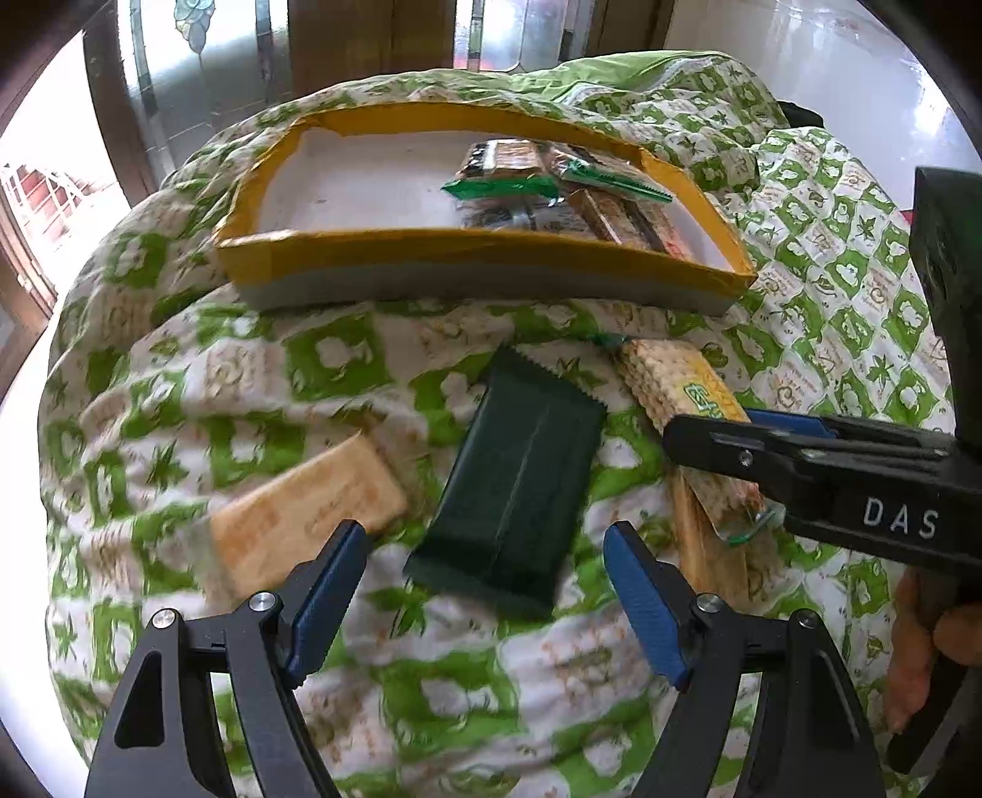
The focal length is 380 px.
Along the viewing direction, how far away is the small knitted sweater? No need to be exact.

small knitted sweater not visible

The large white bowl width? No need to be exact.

no large white bowl in view

